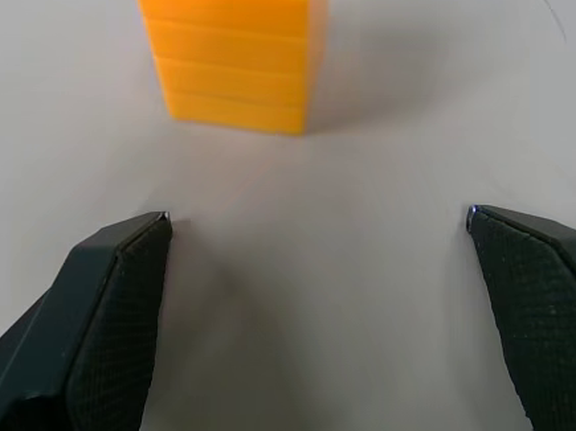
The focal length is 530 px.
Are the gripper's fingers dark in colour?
Yes, they are dark.
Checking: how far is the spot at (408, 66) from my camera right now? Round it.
12 centimetres
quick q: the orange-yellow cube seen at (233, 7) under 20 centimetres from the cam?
yes
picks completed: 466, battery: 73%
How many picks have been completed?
466 picks
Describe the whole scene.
Two dark gripper fingers reach in from the lower left and lower right, held apart over a plain grey surface. An orange-yellow block sits near the top, partly cut off by the edge of the picture. Soft shadows fall across the surface.
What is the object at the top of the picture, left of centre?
It is an orange-yellow block with horizontal lines across its side.
